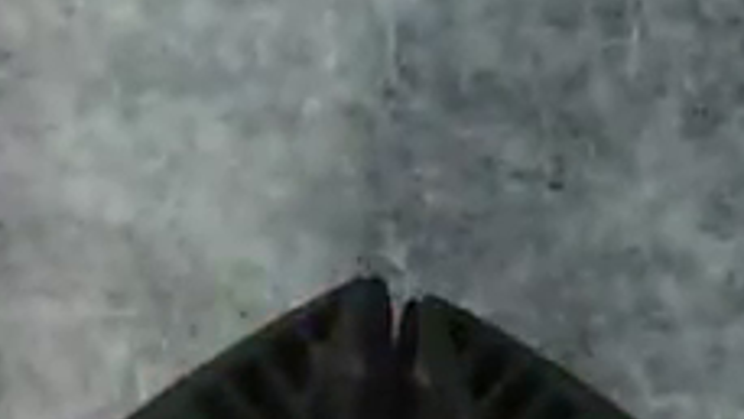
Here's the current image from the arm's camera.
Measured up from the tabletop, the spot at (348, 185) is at 0.0 cm.
